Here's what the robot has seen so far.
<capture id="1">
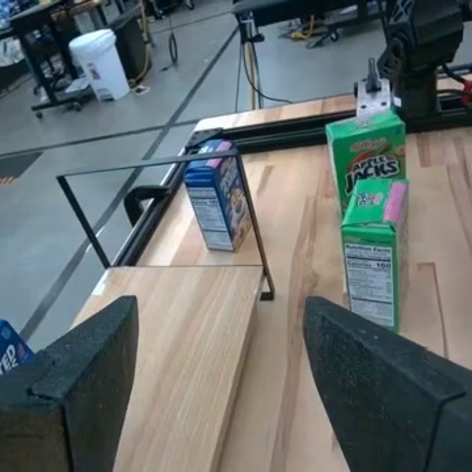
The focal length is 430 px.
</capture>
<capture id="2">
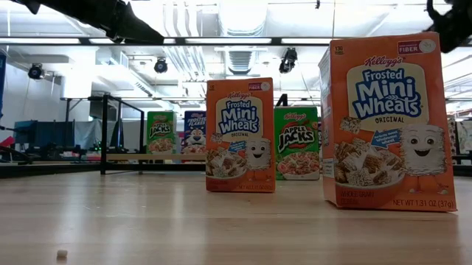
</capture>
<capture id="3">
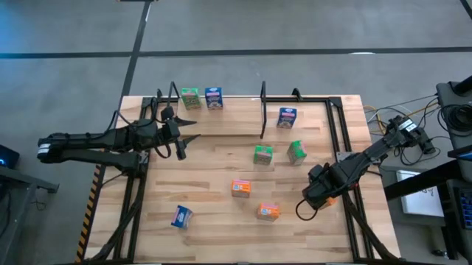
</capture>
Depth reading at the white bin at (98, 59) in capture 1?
about 4.03 m
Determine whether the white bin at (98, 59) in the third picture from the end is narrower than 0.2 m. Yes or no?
no
